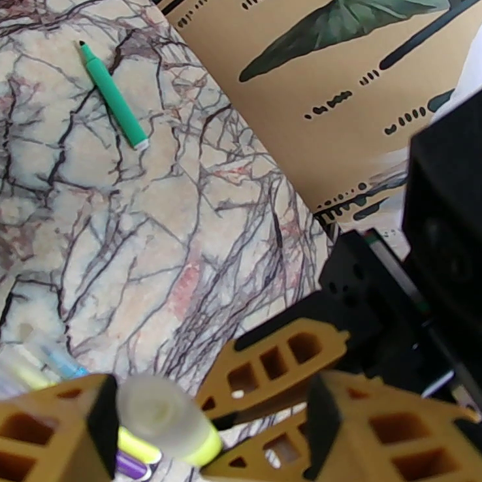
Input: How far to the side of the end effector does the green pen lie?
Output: 0.092 metres to the left.
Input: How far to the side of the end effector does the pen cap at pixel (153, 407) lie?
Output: 0.009 metres to the left.
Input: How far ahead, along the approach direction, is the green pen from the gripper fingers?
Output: About 0.336 metres.
